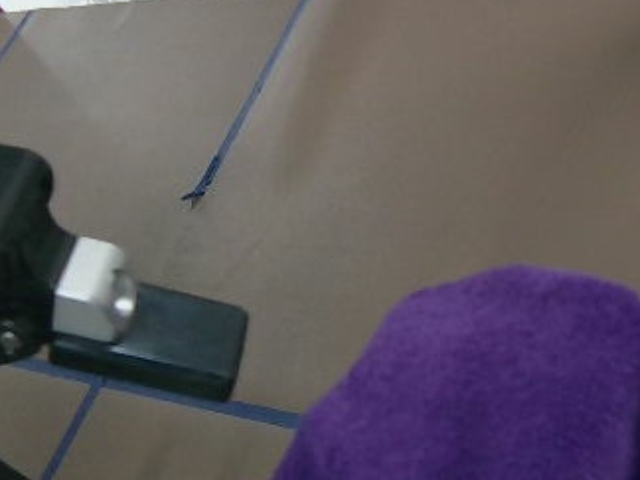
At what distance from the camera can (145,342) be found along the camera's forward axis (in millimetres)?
225

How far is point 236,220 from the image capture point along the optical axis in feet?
2.294

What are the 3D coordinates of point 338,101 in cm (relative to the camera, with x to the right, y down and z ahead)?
(1.5, -11.0, 72.3)

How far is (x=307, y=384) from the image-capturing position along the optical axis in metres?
0.580

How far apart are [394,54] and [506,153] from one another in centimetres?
16.0

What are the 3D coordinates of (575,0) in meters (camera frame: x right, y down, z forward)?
(0.190, -0.178, 0.658)

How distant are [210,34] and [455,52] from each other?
27.7cm

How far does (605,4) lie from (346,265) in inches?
10.50

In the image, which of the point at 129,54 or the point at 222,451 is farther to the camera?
the point at 129,54

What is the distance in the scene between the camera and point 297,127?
72.8cm

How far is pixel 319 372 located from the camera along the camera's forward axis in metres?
0.580

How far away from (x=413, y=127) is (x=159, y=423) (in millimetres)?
271

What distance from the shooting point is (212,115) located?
79.0cm

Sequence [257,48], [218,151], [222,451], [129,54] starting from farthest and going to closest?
[129,54]
[257,48]
[218,151]
[222,451]

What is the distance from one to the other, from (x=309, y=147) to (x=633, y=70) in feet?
0.820

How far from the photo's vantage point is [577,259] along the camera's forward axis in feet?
1.752

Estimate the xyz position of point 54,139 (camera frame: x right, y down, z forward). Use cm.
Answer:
(-25.1, -9.6, 88.8)

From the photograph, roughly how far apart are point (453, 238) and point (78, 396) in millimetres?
292

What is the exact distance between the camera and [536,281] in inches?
7.60

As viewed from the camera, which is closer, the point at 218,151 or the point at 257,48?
the point at 218,151

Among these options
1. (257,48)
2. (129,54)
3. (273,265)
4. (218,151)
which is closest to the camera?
(273,265)

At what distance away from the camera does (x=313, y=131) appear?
2.353 feet

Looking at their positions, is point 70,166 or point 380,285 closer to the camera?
point 380,285
